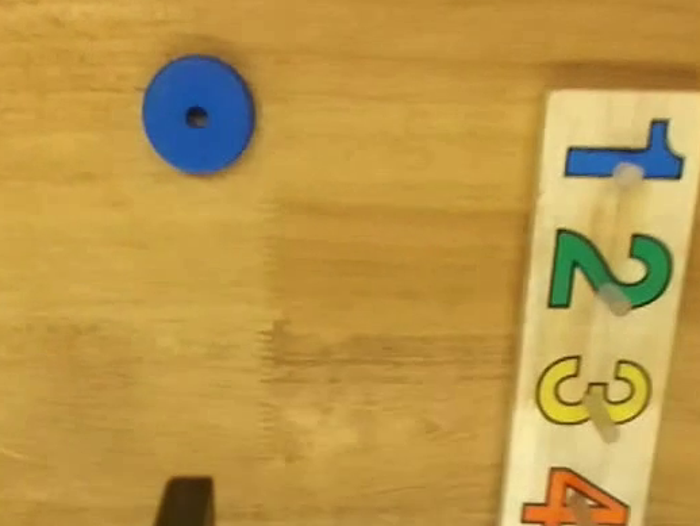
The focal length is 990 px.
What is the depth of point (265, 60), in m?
0.333
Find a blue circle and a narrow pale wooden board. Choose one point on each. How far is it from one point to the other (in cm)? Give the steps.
Blue circle: at (195, 96), depth ~ 33.6 cm
Narrow pale wooden board: at (580, 336), depth ~ 35.8 cm
Gap in the image plane ~ 15.8 cm
Depth gap = 35.8 - 33.6 = 2.2 cm
Total distance = sqrt(gap in the image plane**2 + depth gap**2) = sqrt(15.8**2 + 2.2**2) = 16.0 cm
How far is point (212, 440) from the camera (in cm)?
38.3
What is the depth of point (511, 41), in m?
0.327
